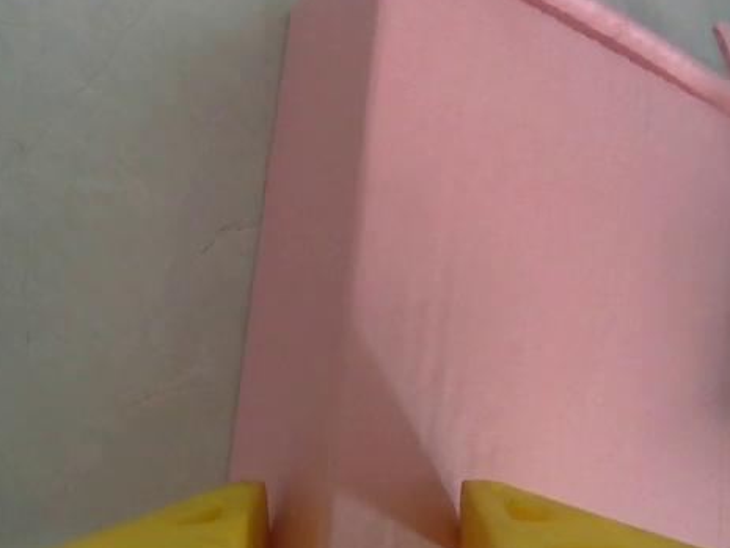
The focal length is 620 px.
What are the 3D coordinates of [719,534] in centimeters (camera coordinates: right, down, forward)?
(7.7, 5.7, 13.3)

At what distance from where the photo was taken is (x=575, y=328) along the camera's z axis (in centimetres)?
11.1

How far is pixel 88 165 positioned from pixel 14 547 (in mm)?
62

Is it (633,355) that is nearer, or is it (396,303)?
(396,303)

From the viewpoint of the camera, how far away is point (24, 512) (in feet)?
0.315

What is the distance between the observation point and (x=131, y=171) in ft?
0.350

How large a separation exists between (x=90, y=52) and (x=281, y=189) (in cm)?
3.9

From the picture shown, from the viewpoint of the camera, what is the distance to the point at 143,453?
107 millimetres

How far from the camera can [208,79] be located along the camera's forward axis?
115 mm

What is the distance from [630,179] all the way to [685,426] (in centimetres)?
5.3

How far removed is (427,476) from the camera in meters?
0.090

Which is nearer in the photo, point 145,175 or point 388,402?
point 388,402

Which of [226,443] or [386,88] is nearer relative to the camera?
[386,88]

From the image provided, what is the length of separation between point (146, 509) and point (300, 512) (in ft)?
0.122

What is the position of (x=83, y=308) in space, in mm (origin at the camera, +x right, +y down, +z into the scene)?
(-47, 6, 102)

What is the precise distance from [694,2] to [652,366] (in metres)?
0.155

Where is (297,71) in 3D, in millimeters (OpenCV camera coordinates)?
(-13, -38, 116)

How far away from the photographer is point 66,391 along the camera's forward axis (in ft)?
0.328

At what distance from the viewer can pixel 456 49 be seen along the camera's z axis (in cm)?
9.9

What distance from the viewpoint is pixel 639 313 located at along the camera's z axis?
0.122 metres
